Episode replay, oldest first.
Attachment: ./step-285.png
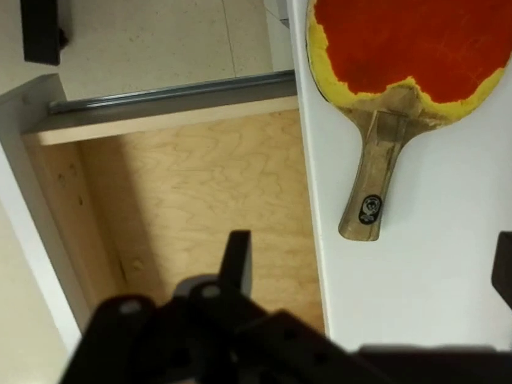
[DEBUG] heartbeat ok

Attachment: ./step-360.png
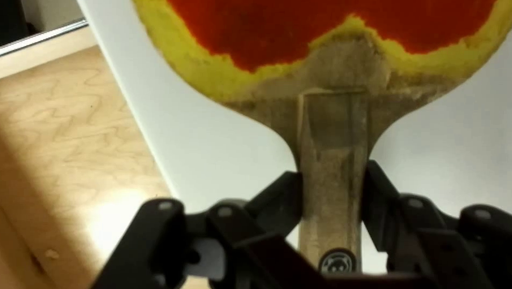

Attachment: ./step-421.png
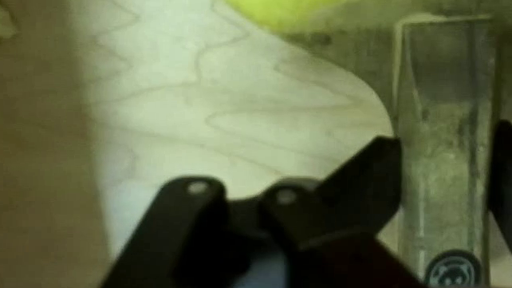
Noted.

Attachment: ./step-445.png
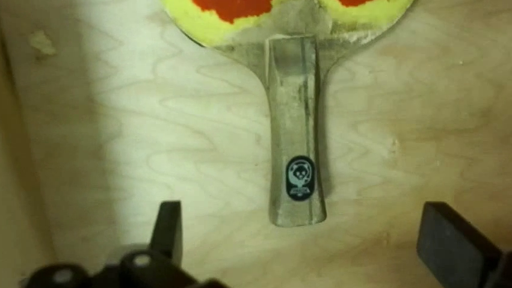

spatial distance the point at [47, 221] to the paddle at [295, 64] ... 168 millimetres
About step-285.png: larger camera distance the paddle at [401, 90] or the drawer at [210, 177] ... The drawer
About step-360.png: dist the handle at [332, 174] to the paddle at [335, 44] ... 48 millimetres
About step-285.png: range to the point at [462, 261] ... 390 millimetres
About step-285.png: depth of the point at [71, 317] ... 438 millimetres
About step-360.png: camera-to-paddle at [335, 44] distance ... 139 millimetres
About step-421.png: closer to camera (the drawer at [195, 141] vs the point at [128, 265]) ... The point at [128, 265]
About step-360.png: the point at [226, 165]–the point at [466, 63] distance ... 113 millimetres
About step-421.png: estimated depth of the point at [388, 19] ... 135 millimetres
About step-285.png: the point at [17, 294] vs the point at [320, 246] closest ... The point at [320, 246]
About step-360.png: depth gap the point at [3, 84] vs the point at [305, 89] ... 197 millimetres
